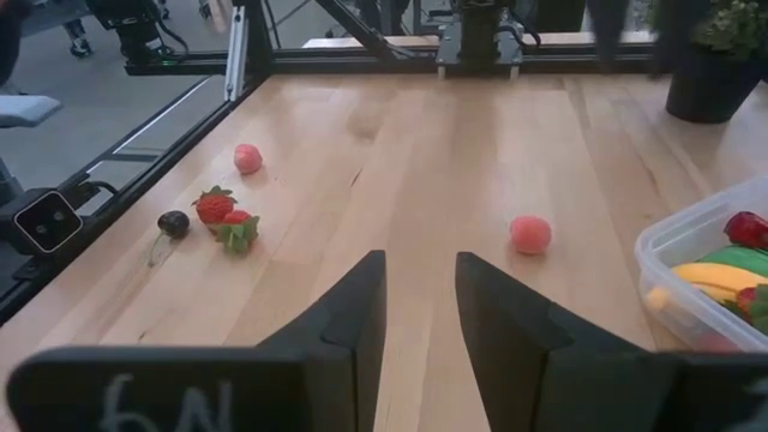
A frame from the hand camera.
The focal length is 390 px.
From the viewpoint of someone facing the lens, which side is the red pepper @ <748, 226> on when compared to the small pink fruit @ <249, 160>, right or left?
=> left
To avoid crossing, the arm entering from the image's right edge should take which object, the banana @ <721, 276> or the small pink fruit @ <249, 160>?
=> the banana
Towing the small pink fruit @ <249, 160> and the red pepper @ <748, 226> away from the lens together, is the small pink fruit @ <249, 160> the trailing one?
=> no
